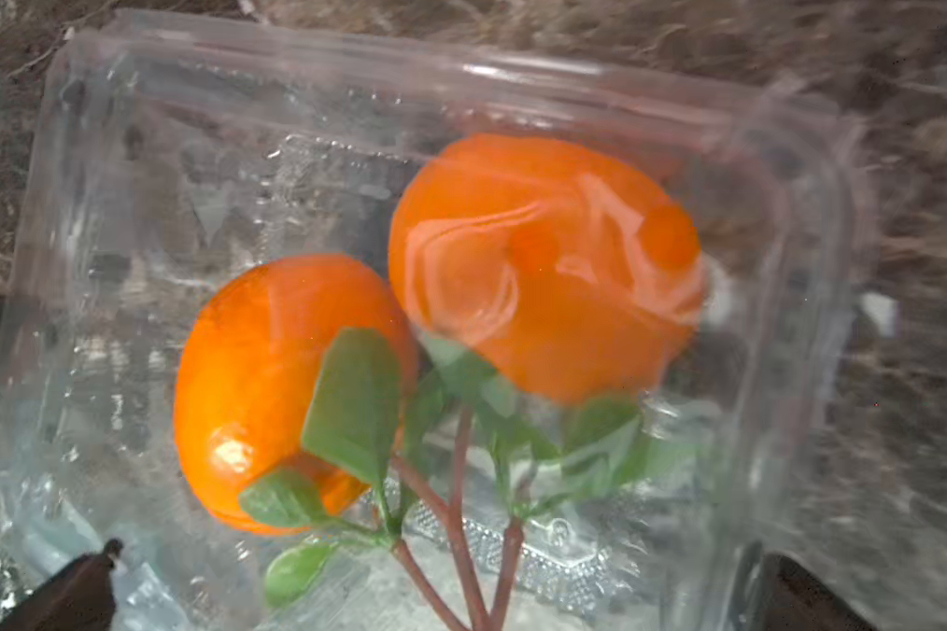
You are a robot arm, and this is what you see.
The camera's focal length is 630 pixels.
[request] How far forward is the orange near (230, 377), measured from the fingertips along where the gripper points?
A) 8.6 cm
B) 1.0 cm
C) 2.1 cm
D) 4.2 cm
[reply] D) 4.2 cm
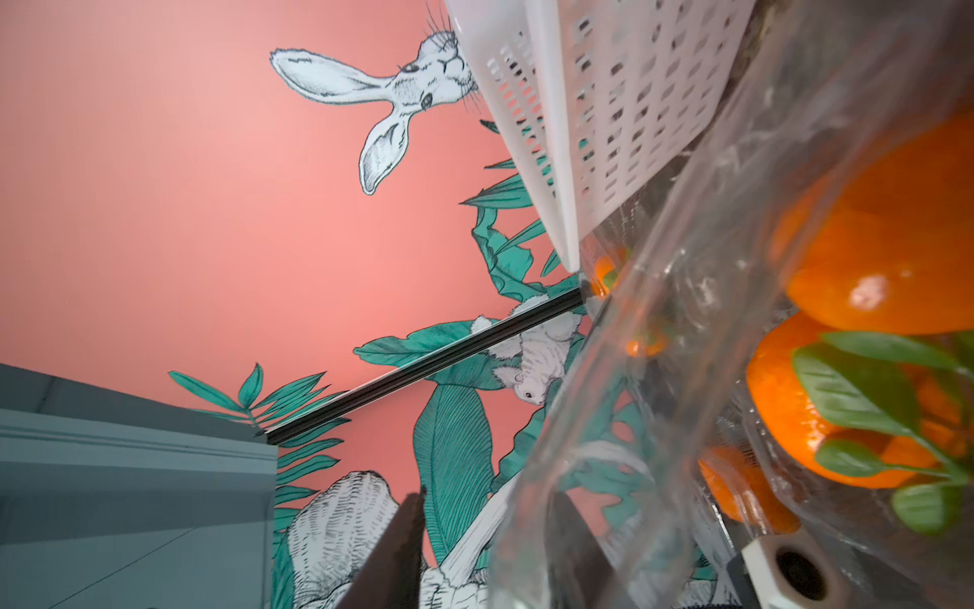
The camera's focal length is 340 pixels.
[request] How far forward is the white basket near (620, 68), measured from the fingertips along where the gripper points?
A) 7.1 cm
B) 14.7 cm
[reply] A) 7.1 cm
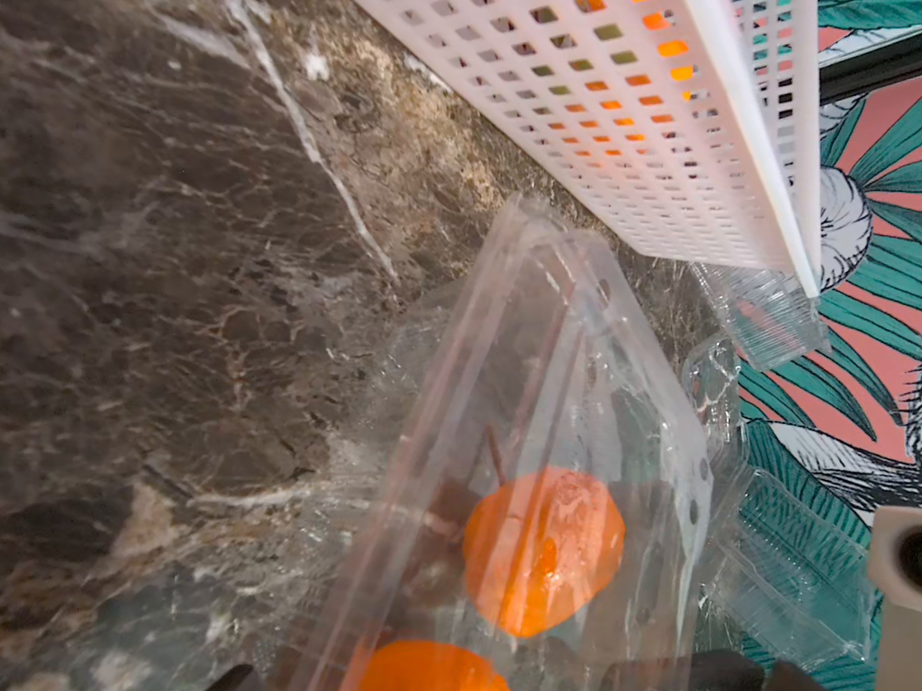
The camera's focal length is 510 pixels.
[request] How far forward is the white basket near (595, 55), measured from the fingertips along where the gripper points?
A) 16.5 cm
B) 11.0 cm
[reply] B) 11.0 cm
